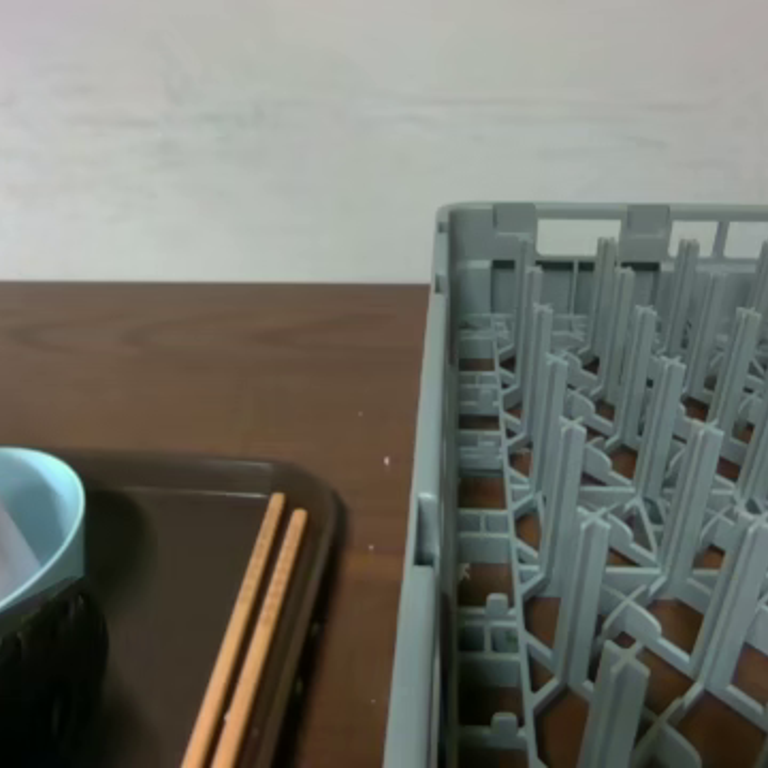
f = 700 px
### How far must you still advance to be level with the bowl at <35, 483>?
19.5 cm.

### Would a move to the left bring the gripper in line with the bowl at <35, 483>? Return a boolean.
True

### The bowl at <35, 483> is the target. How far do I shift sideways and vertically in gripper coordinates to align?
18.0 cm to the left and 10.2 cm down.

